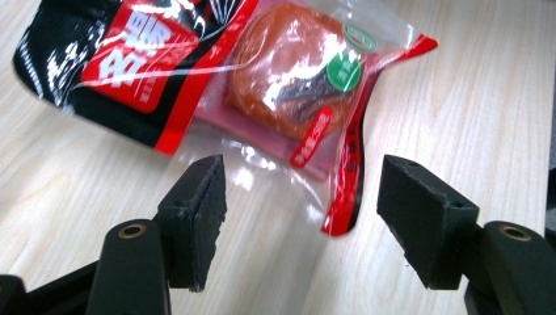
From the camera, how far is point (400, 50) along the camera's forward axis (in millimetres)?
162

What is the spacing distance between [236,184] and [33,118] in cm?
11.1

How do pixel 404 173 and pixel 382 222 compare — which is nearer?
pixel 404 173

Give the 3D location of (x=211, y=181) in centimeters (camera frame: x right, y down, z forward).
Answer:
(-1.8, 0.7, 7.8)

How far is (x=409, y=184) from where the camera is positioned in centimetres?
7.2

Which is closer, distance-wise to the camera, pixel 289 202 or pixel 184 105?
pixel 184 105

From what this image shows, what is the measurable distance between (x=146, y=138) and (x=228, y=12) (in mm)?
63

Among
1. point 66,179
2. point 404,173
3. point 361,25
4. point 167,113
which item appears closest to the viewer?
point 404,173

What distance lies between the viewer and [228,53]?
12.2cm

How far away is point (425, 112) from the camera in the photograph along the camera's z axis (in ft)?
0.531

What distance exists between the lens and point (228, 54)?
0.400 feet

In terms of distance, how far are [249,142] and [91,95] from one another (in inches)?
2.66

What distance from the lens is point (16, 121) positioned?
0.144 m

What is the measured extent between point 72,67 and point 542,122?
0.241 metres

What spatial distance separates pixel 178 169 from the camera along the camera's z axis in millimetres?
142

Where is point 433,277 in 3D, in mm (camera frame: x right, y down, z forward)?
(35, 27, 63)

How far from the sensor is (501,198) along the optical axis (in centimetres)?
14.8

